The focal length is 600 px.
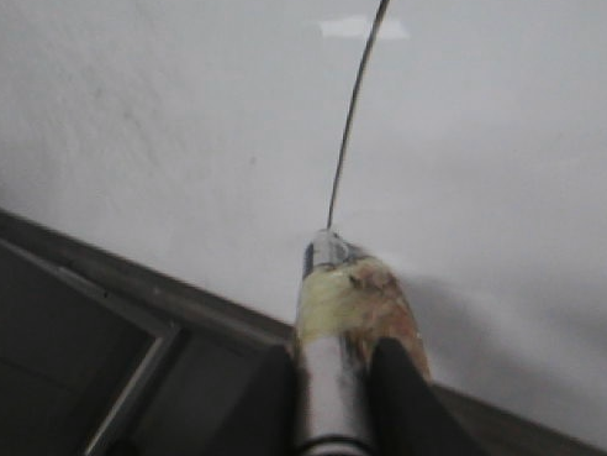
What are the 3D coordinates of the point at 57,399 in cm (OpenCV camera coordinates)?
(-52.0, 36.3, 131.4)

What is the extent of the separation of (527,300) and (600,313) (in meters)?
0.02

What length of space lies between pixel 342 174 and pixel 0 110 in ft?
0.77

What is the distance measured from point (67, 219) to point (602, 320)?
0.28 m

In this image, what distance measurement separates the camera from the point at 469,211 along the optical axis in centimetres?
17.8

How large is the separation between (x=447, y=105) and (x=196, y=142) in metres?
0.11

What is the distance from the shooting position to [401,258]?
200mm

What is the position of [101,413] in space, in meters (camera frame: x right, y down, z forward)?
(-0.456, 0.419, 1.401)

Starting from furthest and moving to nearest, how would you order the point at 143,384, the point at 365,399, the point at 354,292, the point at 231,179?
1. the point at 143,384
2. the point at 231,179
3. the point at 354,292
4. the point at 365,399

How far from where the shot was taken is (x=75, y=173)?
31.8 cm

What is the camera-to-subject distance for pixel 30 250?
386 mm

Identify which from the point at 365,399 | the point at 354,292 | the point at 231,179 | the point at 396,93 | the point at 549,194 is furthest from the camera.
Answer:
the point at 231,179

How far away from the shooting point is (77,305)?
126.6 cm

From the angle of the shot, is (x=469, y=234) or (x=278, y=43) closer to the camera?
(x=469, y=234)

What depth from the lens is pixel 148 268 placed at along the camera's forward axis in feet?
1.00

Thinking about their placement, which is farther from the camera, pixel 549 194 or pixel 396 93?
pixel 396 93

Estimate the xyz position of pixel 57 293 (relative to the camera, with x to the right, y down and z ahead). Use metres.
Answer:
(-0.485, 0.129, 1.223)

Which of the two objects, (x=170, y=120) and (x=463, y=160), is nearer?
(x=463, y=160)

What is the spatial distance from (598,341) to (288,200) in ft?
0.38

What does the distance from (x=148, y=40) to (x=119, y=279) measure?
132 mm

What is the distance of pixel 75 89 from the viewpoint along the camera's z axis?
29.1cm

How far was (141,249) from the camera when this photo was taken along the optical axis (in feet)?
1.00

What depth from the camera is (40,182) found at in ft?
1.14
